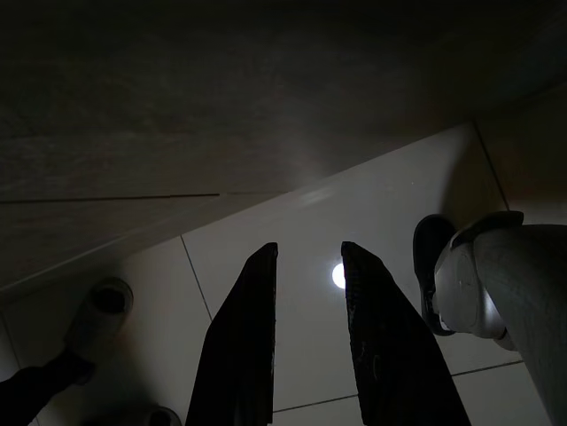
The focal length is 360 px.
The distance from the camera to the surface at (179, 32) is 7.6 cm.
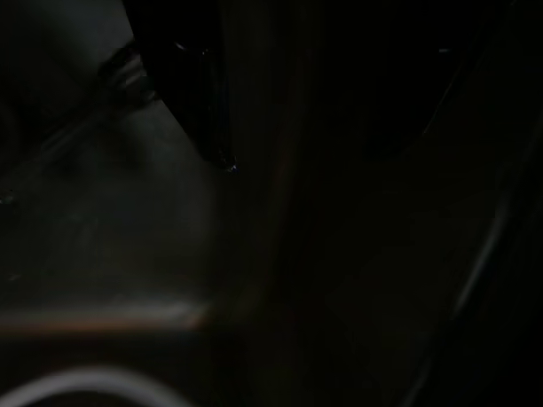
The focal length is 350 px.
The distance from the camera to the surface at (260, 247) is 29.8 cm.
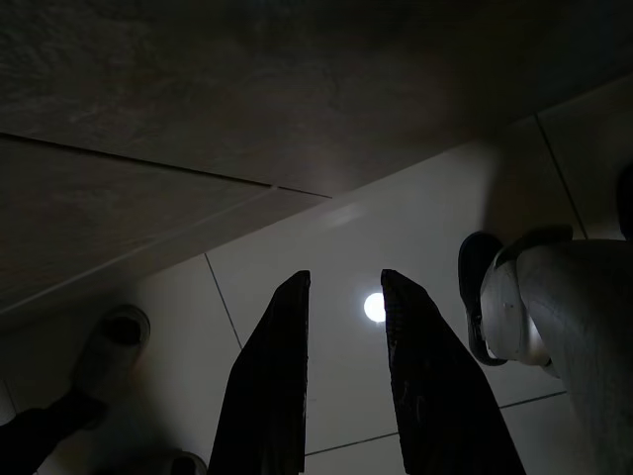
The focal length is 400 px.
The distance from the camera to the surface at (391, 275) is 9.9 cm.
